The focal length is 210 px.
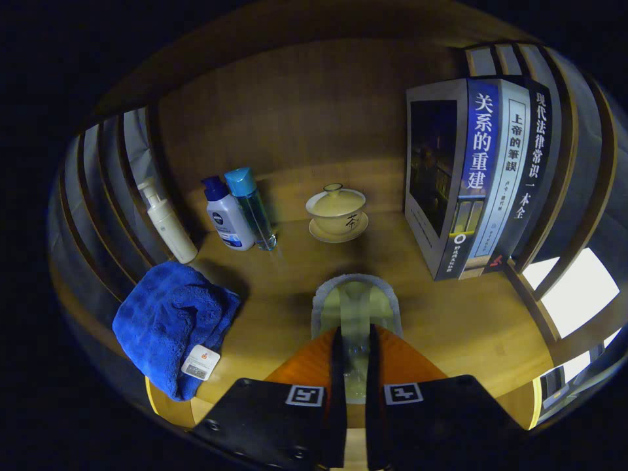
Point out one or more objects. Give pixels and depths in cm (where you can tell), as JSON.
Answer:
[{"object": "saucer", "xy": [334, 239], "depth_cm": 29.8}, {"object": "clear glass cup", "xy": [356, 297]}, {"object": "wooden countertop", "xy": [469, 320], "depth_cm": 15.6}, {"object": "white pump bottle", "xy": [167, 226]}, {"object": "crumpled blue towel", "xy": [169, 324]}, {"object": "teal cap", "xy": [241, 182], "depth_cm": 25.3}]

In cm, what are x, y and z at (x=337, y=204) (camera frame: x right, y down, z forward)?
(2.9, -4.6, 27.3)

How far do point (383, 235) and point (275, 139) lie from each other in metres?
0.236

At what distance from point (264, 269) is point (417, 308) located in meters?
0.206

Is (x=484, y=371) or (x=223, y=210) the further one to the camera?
(x=223, y=210)

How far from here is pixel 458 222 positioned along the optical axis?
0.514 ft

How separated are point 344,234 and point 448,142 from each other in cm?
19.1

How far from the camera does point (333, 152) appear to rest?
11.83 inches

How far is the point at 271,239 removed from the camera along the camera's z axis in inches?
12.84

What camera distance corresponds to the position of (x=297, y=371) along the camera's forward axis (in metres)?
0.081

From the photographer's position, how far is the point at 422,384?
0.174 ft

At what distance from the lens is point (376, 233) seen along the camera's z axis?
12.38 inches

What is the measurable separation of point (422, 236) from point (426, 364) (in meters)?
0.209

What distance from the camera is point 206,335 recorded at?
0.169m

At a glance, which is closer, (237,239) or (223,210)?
(223,210)

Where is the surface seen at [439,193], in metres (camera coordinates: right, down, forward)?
(0.121, -0.049, 0.180)

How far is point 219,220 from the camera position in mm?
304
